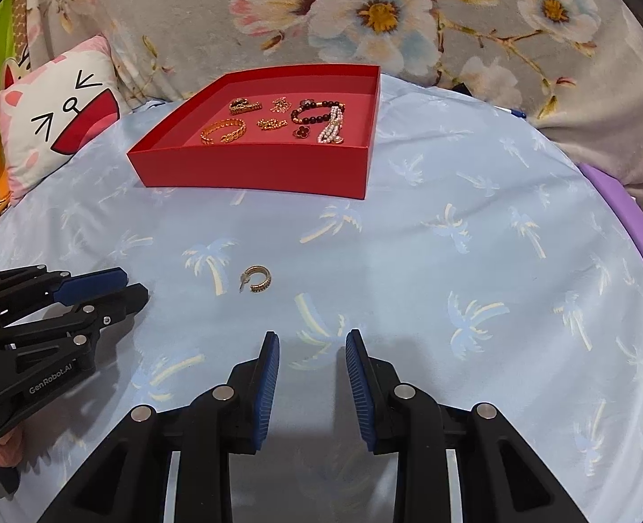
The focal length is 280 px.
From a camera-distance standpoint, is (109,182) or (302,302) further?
(109,182)

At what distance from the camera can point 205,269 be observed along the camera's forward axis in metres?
0.17

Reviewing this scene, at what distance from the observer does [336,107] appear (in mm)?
280

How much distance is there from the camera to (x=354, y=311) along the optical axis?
0.496ft

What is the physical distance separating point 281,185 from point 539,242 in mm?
233

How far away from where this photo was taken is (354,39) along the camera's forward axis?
0.36 metres

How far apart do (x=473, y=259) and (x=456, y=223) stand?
0.117 feet

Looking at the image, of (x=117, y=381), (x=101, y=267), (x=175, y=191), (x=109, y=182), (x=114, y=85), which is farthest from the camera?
(x=114, y=85)

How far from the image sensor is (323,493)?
8.8cm

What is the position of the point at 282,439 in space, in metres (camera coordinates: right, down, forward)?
(-0.017, 0.080, 0.106)

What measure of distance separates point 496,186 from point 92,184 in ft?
1.69

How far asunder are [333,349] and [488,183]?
9.33 inches

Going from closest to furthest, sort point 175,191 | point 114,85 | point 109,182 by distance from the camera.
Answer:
point 175,191
point 109,182
point 114,85

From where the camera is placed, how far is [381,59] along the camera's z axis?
0.38 metres

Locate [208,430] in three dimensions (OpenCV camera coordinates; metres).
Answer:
(-0.029, 0.044, 0.058)

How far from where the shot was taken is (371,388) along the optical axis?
81 mm

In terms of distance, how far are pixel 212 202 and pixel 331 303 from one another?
144 mm

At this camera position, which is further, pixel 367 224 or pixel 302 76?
pixel 302 76

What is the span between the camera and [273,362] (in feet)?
0.35

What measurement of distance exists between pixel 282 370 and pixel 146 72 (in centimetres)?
70.9

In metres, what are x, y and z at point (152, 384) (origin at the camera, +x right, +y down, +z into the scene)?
(-0.092, 0.067, 0.119)

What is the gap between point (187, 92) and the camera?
493 millimetres

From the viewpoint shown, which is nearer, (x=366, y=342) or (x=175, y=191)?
(x=366, y=342)
